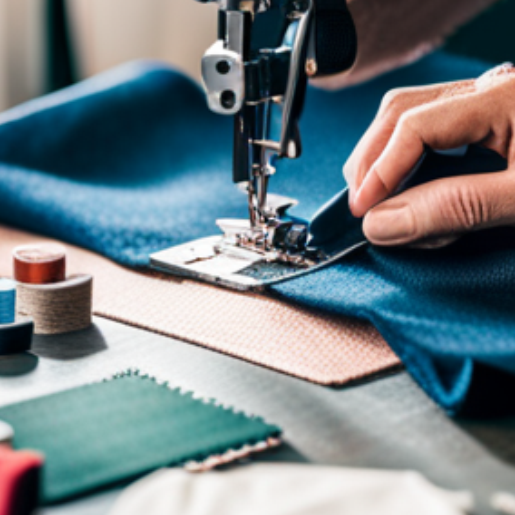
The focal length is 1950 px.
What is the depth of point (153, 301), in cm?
80.0
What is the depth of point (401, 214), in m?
0.772
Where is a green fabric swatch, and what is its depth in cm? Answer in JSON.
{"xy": [124, 432], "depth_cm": 67.6}
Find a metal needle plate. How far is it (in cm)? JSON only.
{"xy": [258, 263], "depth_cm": 81.7}
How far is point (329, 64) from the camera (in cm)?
76.1
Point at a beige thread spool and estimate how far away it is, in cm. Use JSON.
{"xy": [58, 305], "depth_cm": 76.8}
